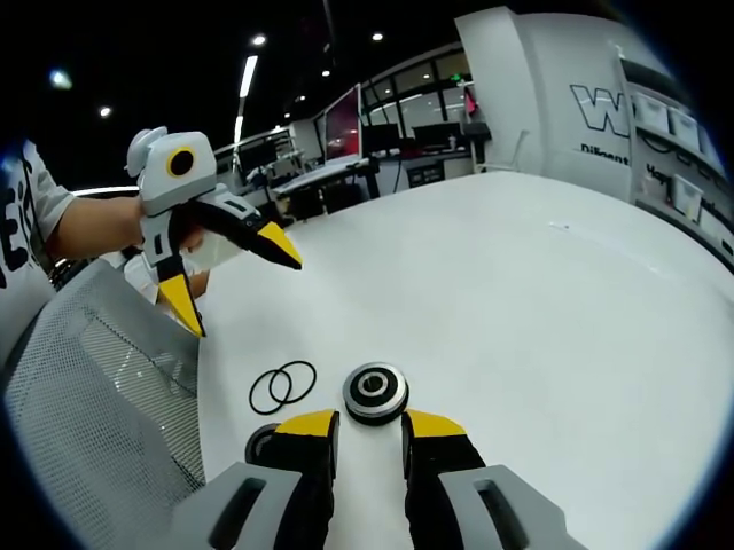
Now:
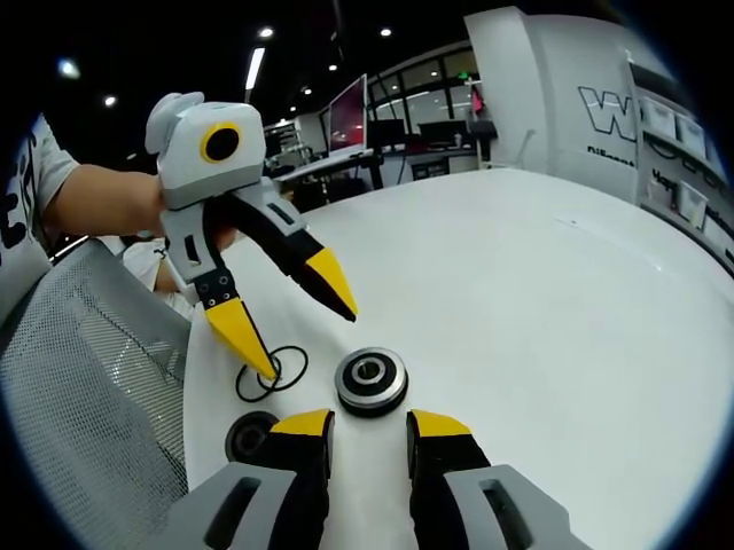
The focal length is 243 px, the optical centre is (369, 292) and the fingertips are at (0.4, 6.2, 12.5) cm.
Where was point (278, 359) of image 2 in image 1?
[287, 373]
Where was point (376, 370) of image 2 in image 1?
[380, 383]
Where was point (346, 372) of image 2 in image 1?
[353, 386]
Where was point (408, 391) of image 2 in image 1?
[409, 401]
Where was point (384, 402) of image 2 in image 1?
[387, 412]
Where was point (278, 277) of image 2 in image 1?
[281, 291]
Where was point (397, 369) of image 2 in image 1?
[398, 382]
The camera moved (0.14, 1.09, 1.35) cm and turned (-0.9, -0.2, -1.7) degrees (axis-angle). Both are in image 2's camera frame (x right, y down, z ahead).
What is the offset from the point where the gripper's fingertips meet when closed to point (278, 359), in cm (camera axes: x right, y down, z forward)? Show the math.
Same point in image 1: (287, 373)
Lens distortion: small
With the camera's turn undone = (287, 373) rotated by (0.9, 0.2, 1.7) degrees = (286, 366)
Shift in x = 286 - 278 = 8 px, too small to triangulate
Depth ~ 17.7 cm
Right of the camera ~ -7.2 cm
Down from the camera ~ 5.2 cm
Offset = (right, down, depth) - fingertips = (-7.2, 5.2, 17.7) - (0.4, 6.2, 12.5) = (-7.6, -1.0, 5.2) cm
Between the fingers? no
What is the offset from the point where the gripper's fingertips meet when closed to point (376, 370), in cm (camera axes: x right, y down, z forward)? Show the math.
Same point in image 1: (380, 383)
Lens distortion: small
With the camera's turn undone = (380, 383) rotated by (0.9, 0.2, 1.7) degrees = (378, 379)
Shift in y = 379 - 370 = 9 px, too small to triangulate
Depth ~ 13.3 cm
Right of the camera = (x - centre x) * depth / focal length = (376 - 369) * 13.3 / 243 = 0.4 cm
Down from the camera = (y - centre y) * depth / focal length = (370 - 292) * 13.3 / 243 = 4.3 cm
Offset = (right, down, depth) - fingertips = (0.4, 4.3, 13.3) - (0.4, 6.2, 12.5) = (0.0, -1.9, 0.8) cm
Between the fingers? maybe
